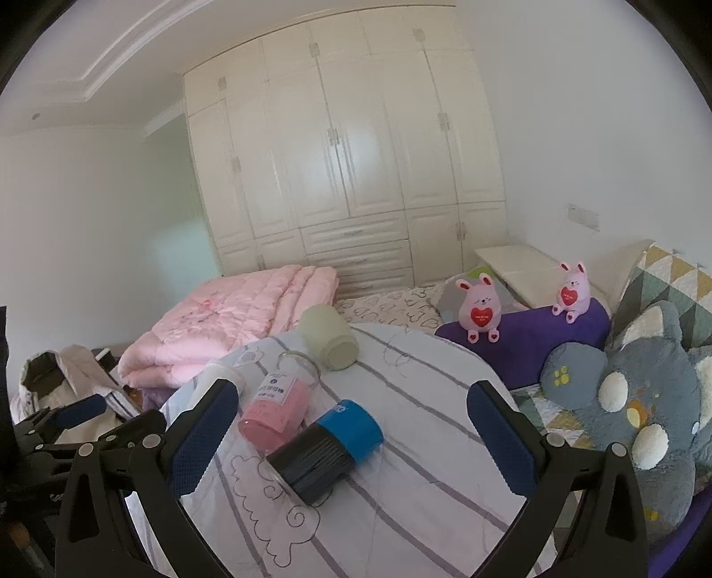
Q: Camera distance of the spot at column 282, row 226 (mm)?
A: Estimated at 2004 mm.
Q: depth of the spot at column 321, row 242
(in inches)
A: Roughly 79.9 in from the viewpoint.
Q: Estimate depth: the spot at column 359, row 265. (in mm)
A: Depth: 2070 mm.
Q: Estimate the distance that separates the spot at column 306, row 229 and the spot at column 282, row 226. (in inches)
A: 7.5 in
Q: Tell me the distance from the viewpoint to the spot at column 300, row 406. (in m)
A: The camera is 0.316 m from the spot at column 300, row 406.
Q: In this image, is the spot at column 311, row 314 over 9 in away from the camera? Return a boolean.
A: true
